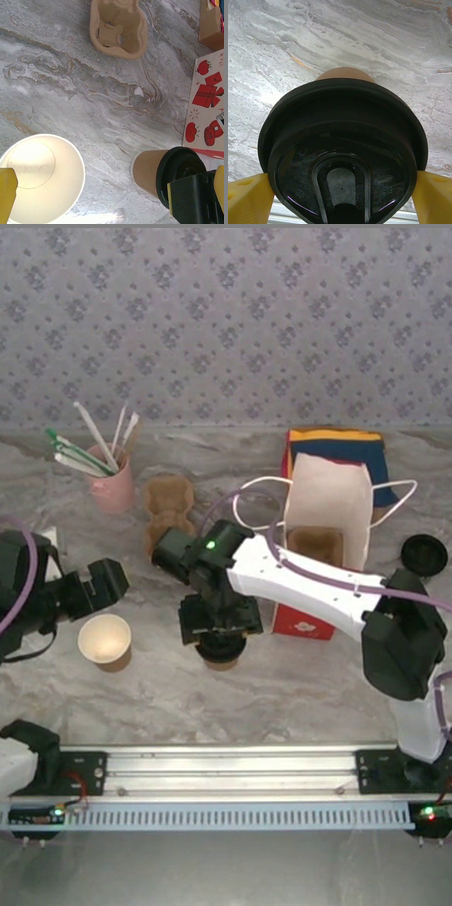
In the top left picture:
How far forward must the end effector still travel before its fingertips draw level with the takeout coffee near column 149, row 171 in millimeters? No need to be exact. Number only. 155
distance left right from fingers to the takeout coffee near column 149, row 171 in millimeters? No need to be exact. right by 53
